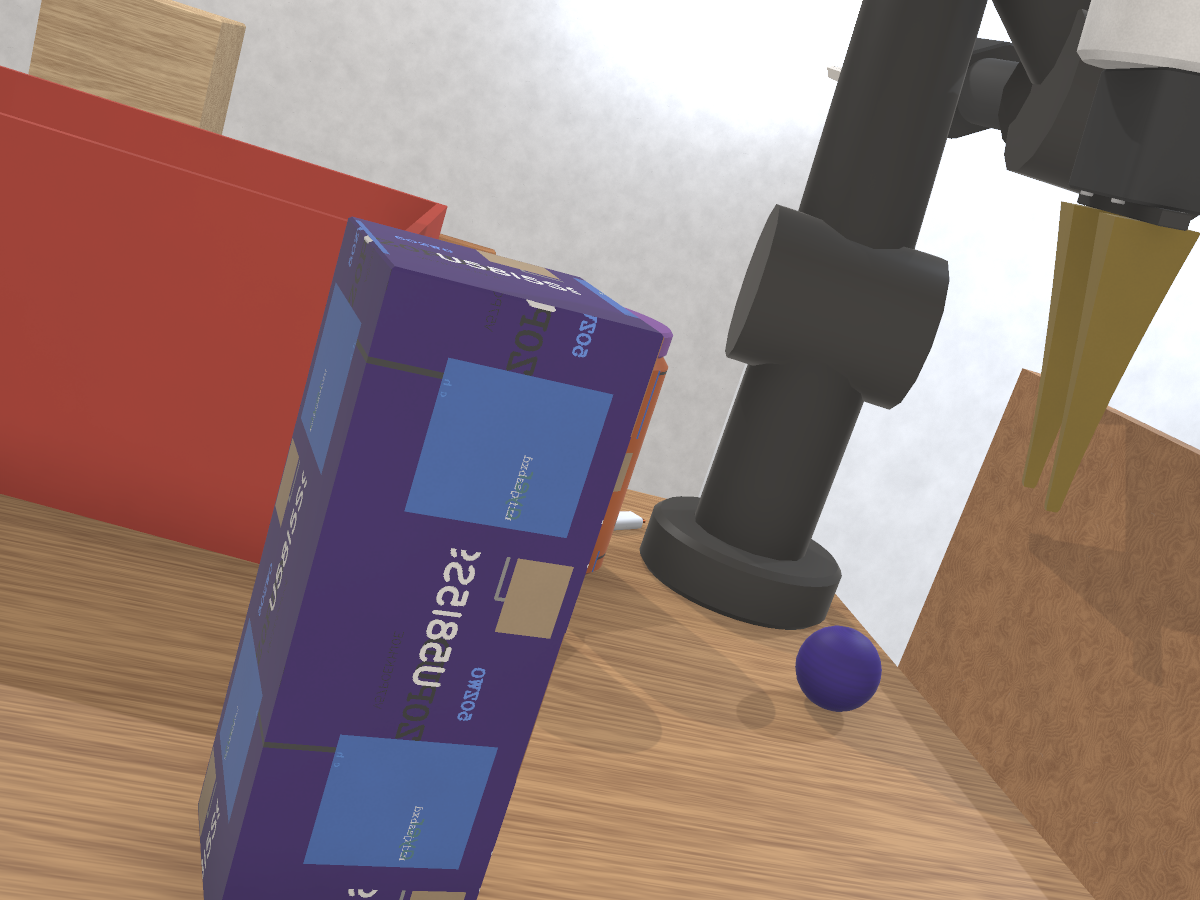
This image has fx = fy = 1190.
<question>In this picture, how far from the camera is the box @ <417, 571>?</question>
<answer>308 millimeters</answer>
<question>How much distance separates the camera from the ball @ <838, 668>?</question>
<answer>594 millimeters</answer>
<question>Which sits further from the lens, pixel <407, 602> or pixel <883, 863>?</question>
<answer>pixel <883, 863></answer>
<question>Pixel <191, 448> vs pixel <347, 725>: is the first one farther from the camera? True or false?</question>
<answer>true</answer>
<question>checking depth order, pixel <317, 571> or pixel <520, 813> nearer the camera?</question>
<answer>pixel <317, 571></answer>
